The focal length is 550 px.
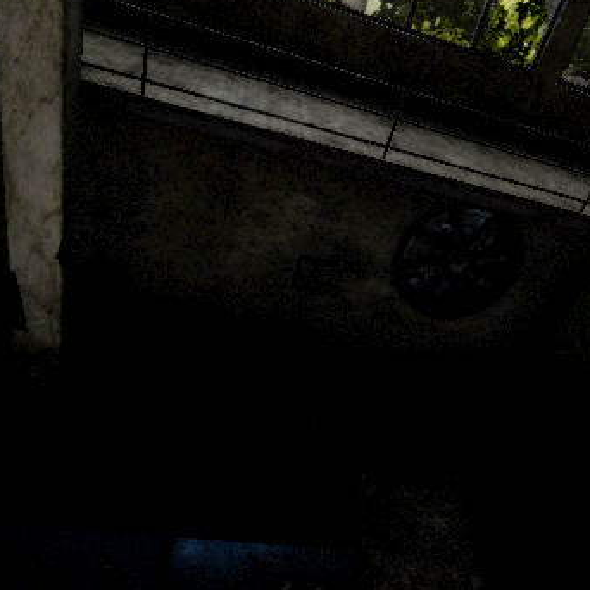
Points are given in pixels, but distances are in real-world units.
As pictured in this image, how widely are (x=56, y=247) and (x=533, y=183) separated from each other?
5166 millimetres

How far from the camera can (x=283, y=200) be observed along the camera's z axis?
27.5 ft

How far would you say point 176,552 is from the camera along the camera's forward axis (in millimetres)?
4137

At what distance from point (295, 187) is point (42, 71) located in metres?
4.17

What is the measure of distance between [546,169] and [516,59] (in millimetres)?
7949

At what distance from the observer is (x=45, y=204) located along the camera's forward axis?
5156 millimetres

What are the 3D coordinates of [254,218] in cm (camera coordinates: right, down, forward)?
(-56, -112, 852)

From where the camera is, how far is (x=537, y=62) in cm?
745

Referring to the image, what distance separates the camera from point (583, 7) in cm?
704

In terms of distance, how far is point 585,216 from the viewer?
230 inches

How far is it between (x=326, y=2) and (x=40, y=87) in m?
3.95

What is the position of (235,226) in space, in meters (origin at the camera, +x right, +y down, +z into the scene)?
(-0.85, -1.00, 8.58)

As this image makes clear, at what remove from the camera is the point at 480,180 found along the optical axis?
5.84m

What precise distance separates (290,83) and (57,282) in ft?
12.4

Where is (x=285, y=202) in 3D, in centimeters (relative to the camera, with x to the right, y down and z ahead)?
(-9, -134, 839)

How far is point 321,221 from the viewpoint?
8.56 m

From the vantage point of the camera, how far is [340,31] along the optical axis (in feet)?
23.6
